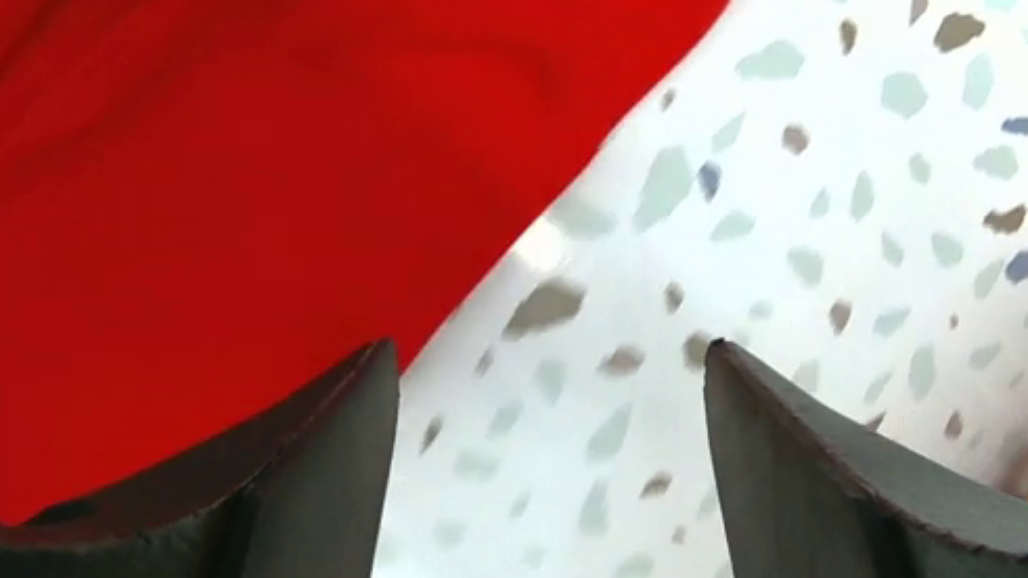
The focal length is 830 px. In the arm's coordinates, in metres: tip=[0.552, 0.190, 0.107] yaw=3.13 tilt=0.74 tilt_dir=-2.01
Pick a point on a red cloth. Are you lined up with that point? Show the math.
Red cloth: pixel (254, 34)
Going straight down, the gripper lands at: (444, 266)
Error right in the image ≈ -0.045 m
Error up in the image ≈ 0.060 m
Image right, in the arm's axes = (cos(yaw), sin(yaw)) = (cos(3.13), sin(3.13)) = (-1.000, 0.012)
Image up, in the arm's axes = (-sin(yaw), cos(yaw)) = (-0.012, -1.000)
Move = error right × image right + error up × image up = -0.045 × (-1.000, 0.012) + 0.060 × (-0.012, -1.000) = (0.044, -0.061) m
New position = tip + move = (0.552, 0.190) + (0.044, -0.061) = (0.596, 0.129) m
Distance to move = √(0.044² + (-0.061)²) = 0.075 m
Lined up (within 0.02 m)? 0.075 ≥ 0.02, so no
